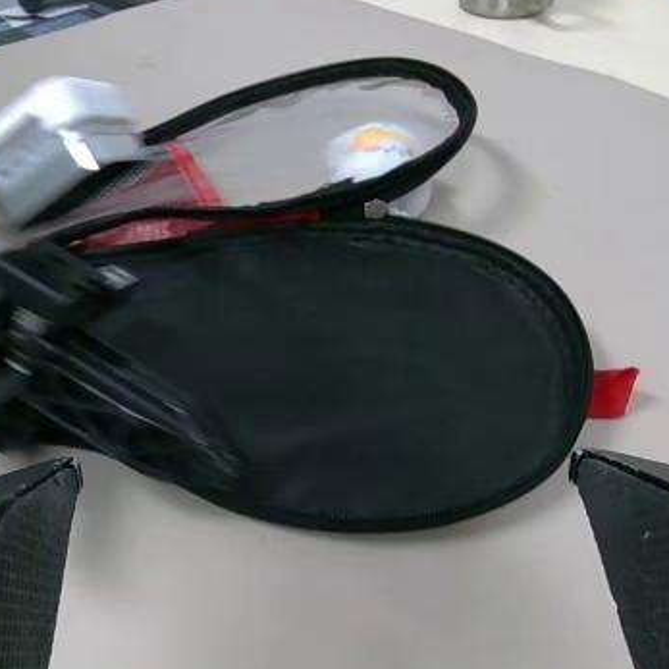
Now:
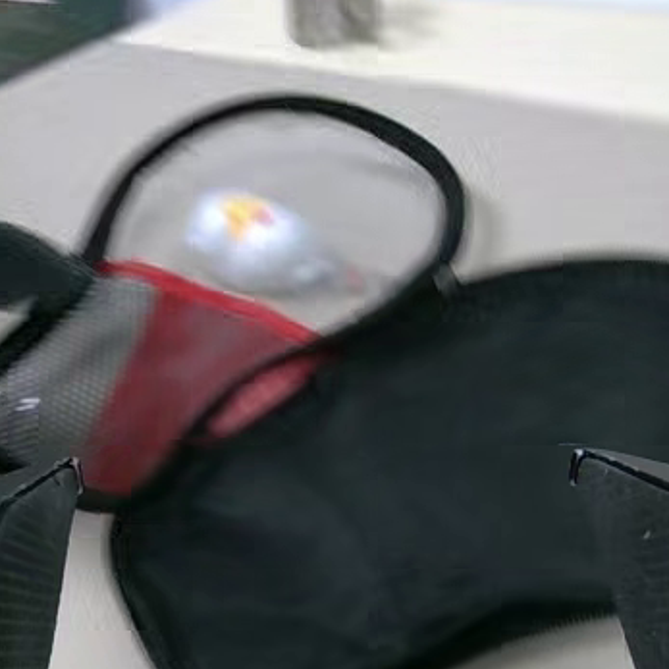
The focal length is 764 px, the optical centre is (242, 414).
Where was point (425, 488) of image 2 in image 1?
[528, 447]
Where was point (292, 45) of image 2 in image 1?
[459, 10]
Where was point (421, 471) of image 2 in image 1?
[527, 431]
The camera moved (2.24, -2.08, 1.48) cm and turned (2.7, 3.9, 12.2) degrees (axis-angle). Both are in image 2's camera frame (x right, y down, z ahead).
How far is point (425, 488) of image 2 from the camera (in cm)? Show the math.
In image 1: (528, 447)
Lens distortion: small
Without the rotation = (528, 447) rotated by (-2.7, -3.9, -12.2) degrees = (475, 427)
Parallax in y = 427 - 488 = -61 px
Pixels from centre = 427 - 414 = 13 px
Depth = (focal length * move down - pixels from centre * move ahead) / parallax = (764 * (-2.08) - 13 * 1.48) / (-61) = (-1589.12 - 19.24) / (-61) = -1608.36 / (-61) = 26.4 cm
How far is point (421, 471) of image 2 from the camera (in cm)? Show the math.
In image 1: (527, 431)
Lens distortion: small
Without the rotation = (527, 431) rotated by (-2.7, -3.9, -12.2) degrees = (471, 412)
Parallax in y = 412 - 471 = -59 px
Pixels from centre = 412 - 414 = -2 px
Depth = (focal length * move down - pixels from centre * move ahead) / parallax = (764 * (-2.08) - (-2) * 1.48) / (-59) = (-1589.12 - (-2.96)) / (-59) = -1586.16 / (-59) = 26.9 cm
